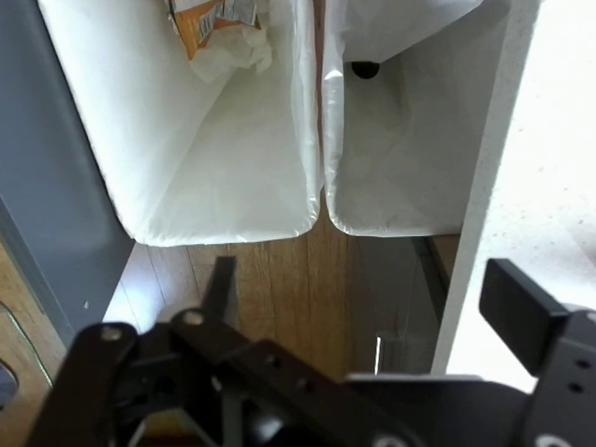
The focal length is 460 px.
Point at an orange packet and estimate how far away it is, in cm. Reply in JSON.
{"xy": [195, 30], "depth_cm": 82.9}
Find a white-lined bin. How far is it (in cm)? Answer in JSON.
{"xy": [229, 187], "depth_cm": 70.5}
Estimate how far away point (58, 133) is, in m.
0.495
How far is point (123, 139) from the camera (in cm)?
60.9
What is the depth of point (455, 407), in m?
0.087
